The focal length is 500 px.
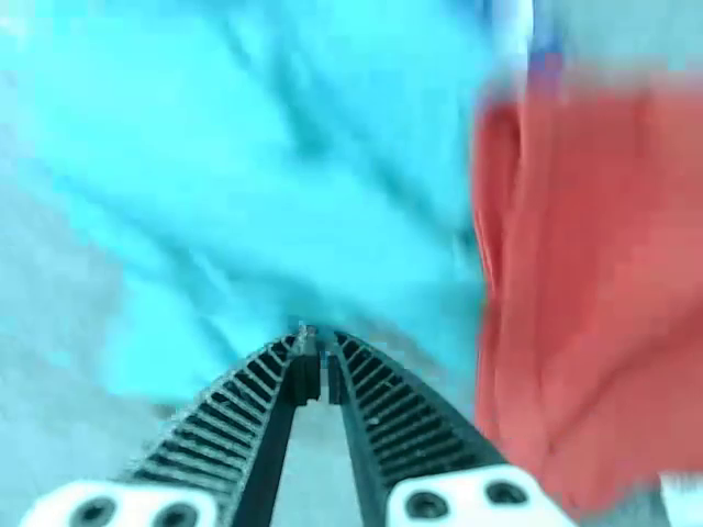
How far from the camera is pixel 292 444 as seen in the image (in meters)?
0.218

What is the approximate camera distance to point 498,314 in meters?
0.187

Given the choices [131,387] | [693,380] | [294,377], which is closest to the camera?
[294,377]

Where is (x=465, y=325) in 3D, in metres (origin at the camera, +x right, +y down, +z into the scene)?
(0.049, 0.026, 0.195)

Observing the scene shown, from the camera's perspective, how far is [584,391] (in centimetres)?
18.0

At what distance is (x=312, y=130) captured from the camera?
0.688 feet

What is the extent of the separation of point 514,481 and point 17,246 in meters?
0.272

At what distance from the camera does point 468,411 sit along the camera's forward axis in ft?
0.666

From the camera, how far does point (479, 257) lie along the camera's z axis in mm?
195

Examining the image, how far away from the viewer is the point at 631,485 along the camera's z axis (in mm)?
179

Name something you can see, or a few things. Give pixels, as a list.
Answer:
- teal shirt (220, 165)

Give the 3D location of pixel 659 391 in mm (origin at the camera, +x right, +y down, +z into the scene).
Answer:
(113, 47, 178)

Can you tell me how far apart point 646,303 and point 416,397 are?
0.402 ft

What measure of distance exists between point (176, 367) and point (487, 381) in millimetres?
132

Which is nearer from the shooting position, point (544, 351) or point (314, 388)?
point (314, 388)

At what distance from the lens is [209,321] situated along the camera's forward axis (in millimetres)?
222

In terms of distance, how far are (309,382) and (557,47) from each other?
17.2 cm

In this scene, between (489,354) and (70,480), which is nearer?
(489,354)
